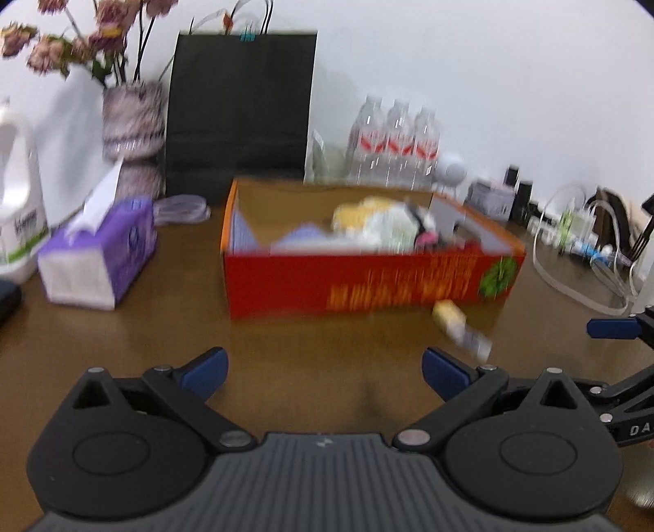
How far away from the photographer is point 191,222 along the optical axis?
444 millimetres

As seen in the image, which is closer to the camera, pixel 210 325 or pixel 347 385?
pixel 347 385

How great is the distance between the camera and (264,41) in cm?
40.7

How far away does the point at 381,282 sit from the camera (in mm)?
270

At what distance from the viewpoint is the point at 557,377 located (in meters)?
0.074

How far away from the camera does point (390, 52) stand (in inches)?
20.64

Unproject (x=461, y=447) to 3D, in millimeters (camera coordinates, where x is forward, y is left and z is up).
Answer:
(53, -29, -37)

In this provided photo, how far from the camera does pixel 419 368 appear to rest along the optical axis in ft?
0.771

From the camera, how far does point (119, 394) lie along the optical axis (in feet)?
0.224

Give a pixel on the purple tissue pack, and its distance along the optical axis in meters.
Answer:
[100,252], 0.219 meters

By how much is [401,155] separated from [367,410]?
54.7 cm

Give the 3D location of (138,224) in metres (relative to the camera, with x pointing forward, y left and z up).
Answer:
(0.294, 0.210, 0.056)

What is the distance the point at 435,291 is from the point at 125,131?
552mm

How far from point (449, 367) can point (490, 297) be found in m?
0.258

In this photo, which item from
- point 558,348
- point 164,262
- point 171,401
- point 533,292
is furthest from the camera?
point 533,292

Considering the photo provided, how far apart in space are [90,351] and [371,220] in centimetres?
31.5

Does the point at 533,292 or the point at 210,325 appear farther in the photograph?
the point at 533,292

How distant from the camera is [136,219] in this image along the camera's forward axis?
288 mm
